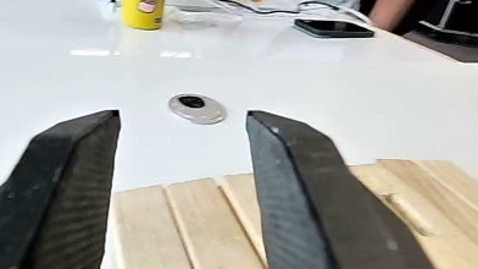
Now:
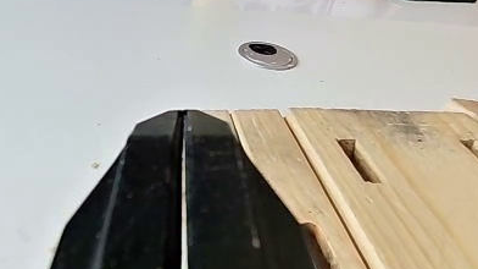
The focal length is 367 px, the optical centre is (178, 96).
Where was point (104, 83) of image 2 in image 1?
hidden
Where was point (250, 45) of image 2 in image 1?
[179, 99]
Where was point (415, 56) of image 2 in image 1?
[329, 97]
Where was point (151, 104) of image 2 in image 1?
hidden
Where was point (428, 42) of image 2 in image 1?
[338, 80]
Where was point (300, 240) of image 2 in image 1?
on the gripper
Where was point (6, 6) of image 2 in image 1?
out of view
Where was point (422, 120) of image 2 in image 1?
hidden
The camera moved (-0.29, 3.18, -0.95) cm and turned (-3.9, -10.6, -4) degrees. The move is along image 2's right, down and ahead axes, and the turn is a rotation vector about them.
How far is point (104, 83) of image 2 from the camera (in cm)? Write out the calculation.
In image 1: hidden, so can't triangulate
Estimated depth ≈ 29.3 cm
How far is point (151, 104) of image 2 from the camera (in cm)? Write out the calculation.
In image 1: hidden, so can't triangulate
Estimated depth ≈ 27.6 cm
